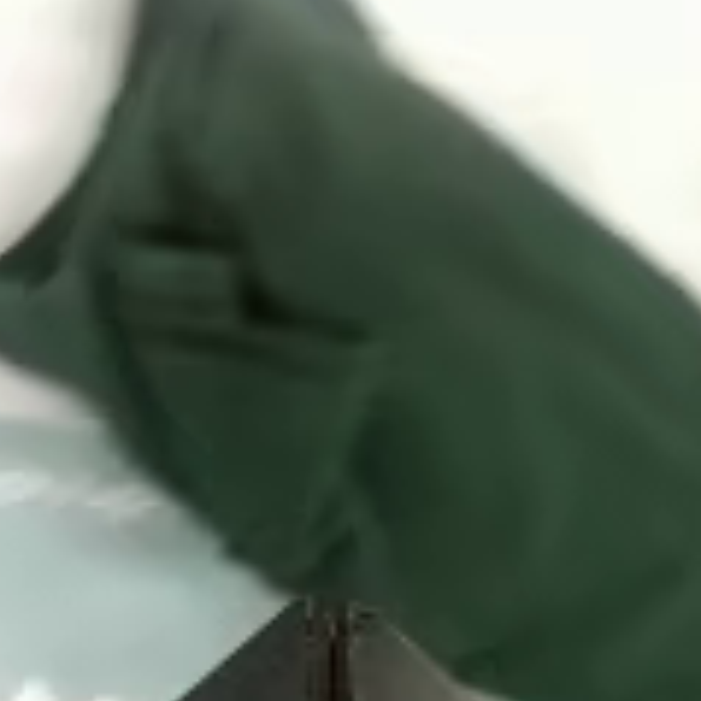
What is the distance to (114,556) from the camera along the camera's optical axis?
0.398 metres

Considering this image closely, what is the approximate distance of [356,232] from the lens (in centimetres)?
41.9

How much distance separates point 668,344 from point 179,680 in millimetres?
198

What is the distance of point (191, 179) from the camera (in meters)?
0.405

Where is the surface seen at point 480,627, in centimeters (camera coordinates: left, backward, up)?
(-4.0, -43.8, -8.7)

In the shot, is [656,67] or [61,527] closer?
[61,527]

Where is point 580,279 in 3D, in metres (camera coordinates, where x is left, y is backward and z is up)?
(-0.074, -0.460, 0.023)

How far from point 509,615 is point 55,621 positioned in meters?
0.142

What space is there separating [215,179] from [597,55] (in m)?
0.186

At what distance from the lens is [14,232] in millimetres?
403

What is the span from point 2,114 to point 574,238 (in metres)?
0.184

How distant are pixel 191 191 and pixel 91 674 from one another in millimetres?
138

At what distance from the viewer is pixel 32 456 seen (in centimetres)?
39.2

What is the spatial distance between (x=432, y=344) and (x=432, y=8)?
13.0 centimetres

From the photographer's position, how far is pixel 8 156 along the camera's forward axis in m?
0.407

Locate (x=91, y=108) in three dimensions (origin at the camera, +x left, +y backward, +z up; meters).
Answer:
(0.076, -0.423, 0.071)

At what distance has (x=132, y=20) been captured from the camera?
0.431 metres

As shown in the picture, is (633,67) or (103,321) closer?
(103,321)

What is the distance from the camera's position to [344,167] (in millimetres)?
419

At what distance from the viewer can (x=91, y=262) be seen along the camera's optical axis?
1.282 ft
